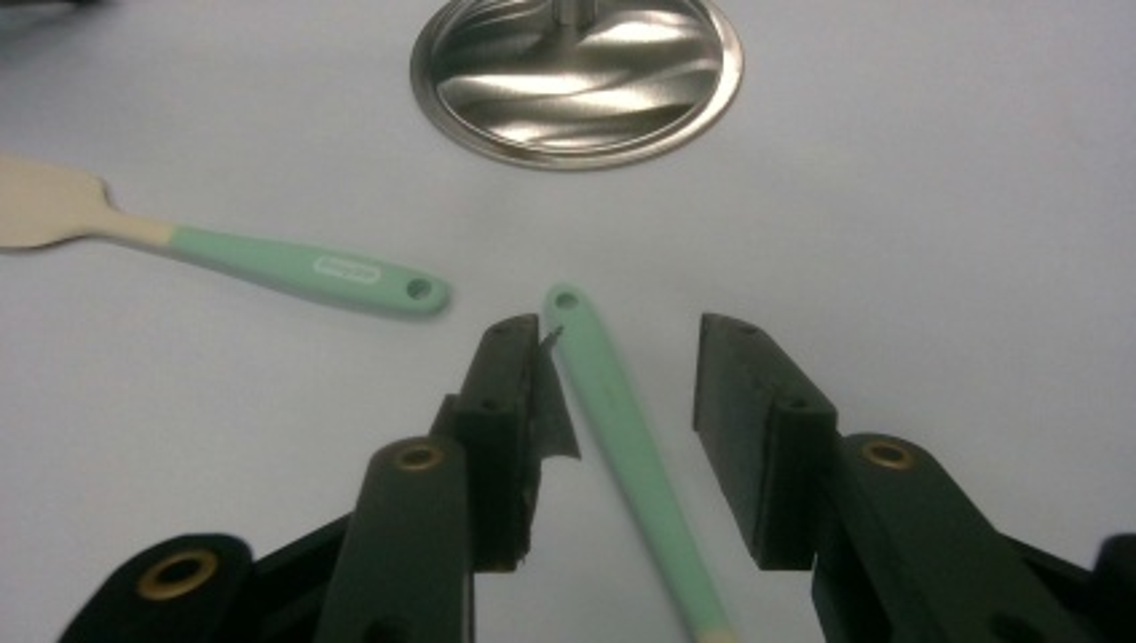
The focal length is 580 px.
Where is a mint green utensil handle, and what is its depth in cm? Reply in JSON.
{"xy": [344, 277], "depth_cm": 20.5}
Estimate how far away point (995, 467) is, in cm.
16.4
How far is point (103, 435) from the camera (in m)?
0.179
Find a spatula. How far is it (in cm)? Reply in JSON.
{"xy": [57, 207], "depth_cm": 22.5}
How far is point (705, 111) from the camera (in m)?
0.240
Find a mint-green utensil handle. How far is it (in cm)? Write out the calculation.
Location: (601, 384)
Opposite edges: (618, 475), (659, 456)
Size in the image = sqrt((659 - 618)^2 + (475 - 456)^2) = 45 px
True size: about 1.3 cm
Depth = focal length * true size / size in the image = 580 * 1.3 / 45 = 16.8 cm
